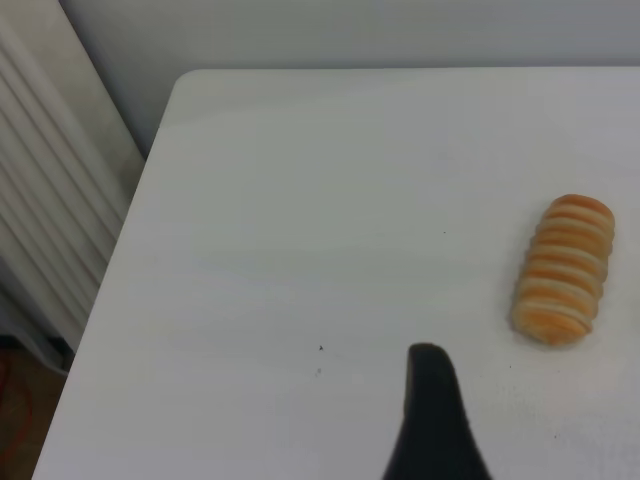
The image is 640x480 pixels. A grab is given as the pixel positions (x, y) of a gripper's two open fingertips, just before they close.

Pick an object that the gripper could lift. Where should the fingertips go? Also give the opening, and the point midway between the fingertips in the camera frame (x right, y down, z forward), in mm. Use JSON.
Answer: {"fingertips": [[513, 258], [616, 288]], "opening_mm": 87, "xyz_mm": [206, 22, 538]}

